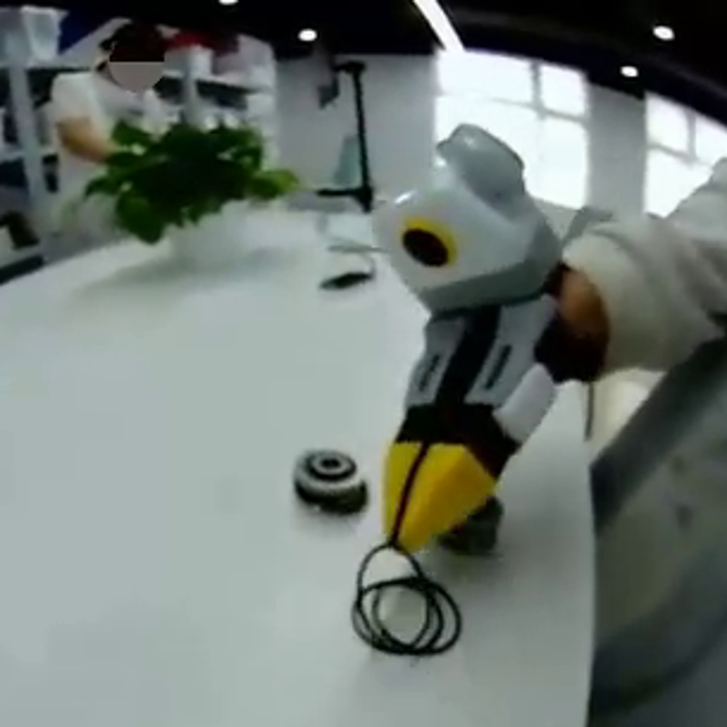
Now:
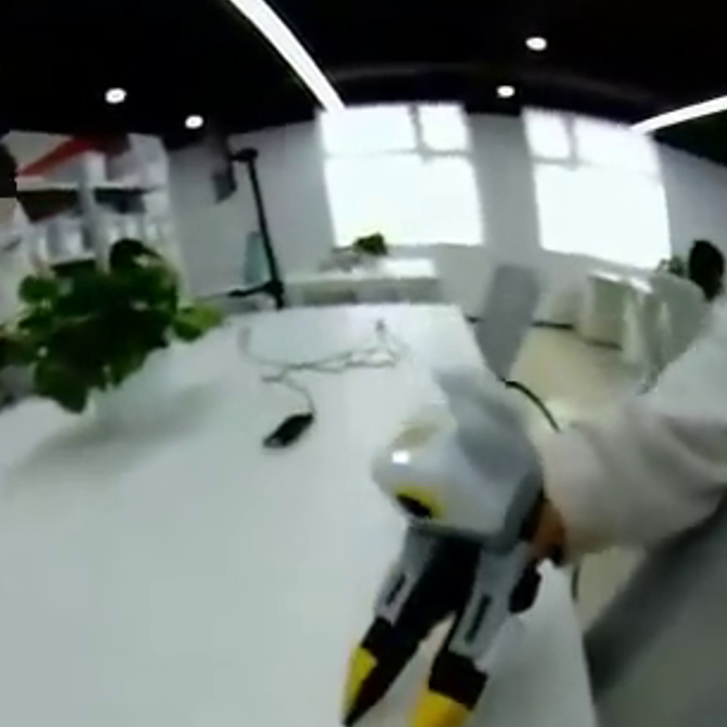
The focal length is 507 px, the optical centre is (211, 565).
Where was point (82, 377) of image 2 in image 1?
[160, 213]
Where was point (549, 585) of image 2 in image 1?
[569, 411]
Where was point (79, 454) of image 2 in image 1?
[147, 286]
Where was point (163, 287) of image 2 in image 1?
[249, 146]
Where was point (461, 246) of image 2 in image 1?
[564, 207]
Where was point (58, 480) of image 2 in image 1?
[123, 295]
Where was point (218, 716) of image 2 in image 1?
[228, 437]
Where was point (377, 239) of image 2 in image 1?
hidden
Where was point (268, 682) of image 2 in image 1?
[280, 422]
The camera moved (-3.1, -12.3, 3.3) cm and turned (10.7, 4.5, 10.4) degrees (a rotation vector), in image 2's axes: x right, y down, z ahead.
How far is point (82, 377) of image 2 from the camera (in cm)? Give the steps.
In image 1: (160, 213)
Lens distortion: too large to triangulate
Depth by eye ≈ 73.6 cm
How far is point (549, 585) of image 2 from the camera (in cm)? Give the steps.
In image 1: (569, 411)
Lens distortion: too large to triangulate
Depth by eye ≈ 35.4 cm
